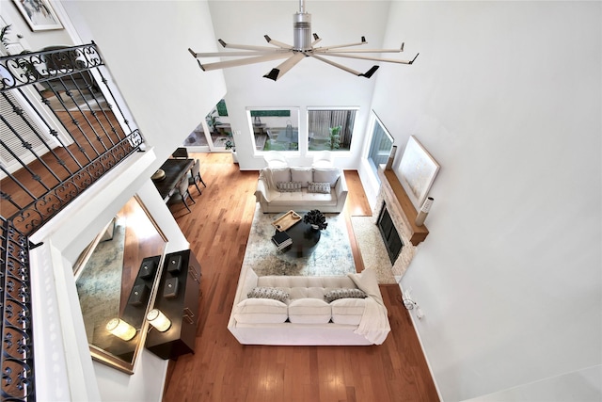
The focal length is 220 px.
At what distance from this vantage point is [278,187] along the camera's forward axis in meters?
5.34

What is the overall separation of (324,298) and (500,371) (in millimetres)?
1821

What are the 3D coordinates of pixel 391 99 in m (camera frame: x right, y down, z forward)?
(1.75, -1.96, 4.33)

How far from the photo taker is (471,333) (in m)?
2.28

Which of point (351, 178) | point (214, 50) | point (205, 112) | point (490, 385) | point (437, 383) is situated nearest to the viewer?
point (490, 385)

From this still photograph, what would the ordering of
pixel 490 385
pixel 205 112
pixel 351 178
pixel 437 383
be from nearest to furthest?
pixel 490 385 → pixel 437 383 → pixel 205 112 → pixel 351 178

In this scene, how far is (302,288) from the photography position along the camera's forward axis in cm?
330

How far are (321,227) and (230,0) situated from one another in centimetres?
463

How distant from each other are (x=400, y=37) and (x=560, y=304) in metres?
4.35

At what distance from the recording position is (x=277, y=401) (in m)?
2.71

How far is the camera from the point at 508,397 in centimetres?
141

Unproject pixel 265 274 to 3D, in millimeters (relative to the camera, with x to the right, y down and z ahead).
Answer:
(-641, 1334, 4070)

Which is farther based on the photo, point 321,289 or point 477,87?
point 321,289

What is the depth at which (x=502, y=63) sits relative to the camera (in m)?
1.97

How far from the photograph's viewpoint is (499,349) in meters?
1.98

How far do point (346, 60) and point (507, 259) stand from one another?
474cm

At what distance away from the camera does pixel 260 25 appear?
4465 millimetres

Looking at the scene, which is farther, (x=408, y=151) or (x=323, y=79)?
(x=323, y=79)

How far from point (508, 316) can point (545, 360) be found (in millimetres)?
326

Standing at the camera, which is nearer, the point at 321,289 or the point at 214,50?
the point at 321,289

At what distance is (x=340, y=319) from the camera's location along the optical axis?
2707mm

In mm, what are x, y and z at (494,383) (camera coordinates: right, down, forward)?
(1735, 1638, 2010)

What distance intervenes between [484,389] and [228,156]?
24.5ft
